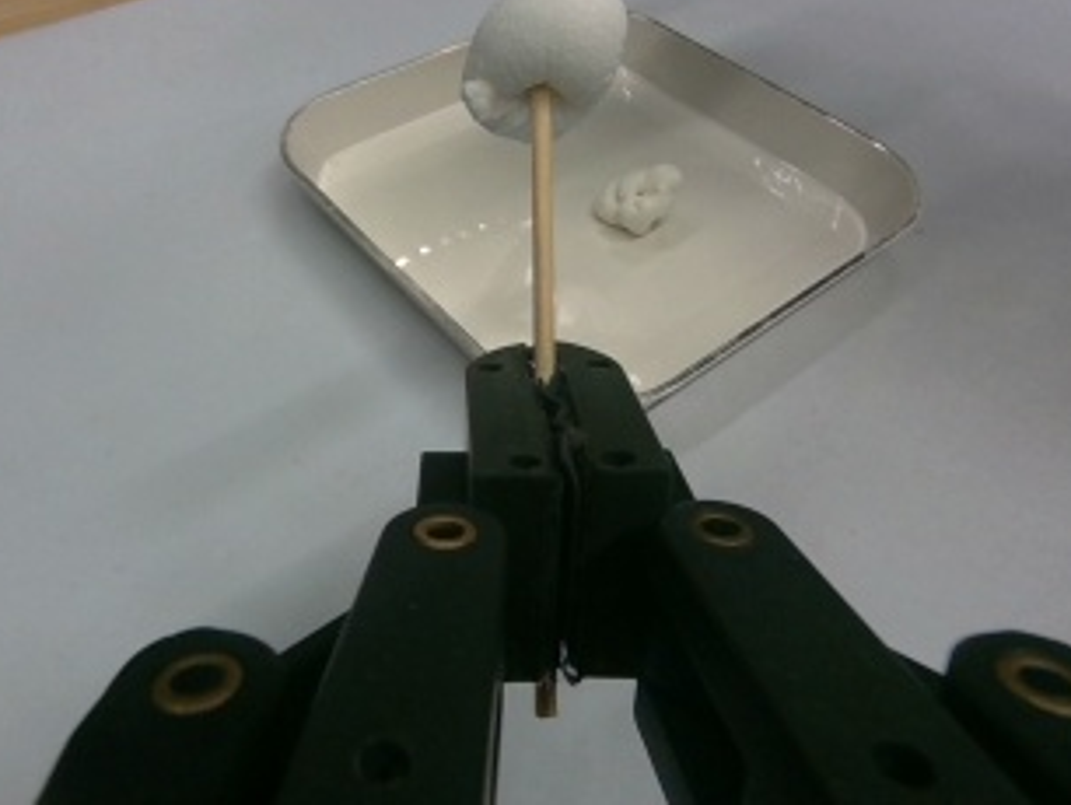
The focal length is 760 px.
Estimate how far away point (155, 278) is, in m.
0.216
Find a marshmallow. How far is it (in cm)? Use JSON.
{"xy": [551, 33], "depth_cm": 12.0}
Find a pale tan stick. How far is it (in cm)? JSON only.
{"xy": [544, 309], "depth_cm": 11.3}
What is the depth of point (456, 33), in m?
0.303
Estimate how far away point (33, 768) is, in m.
0.137
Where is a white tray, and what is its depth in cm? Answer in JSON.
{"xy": [796, 197], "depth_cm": 23.9}
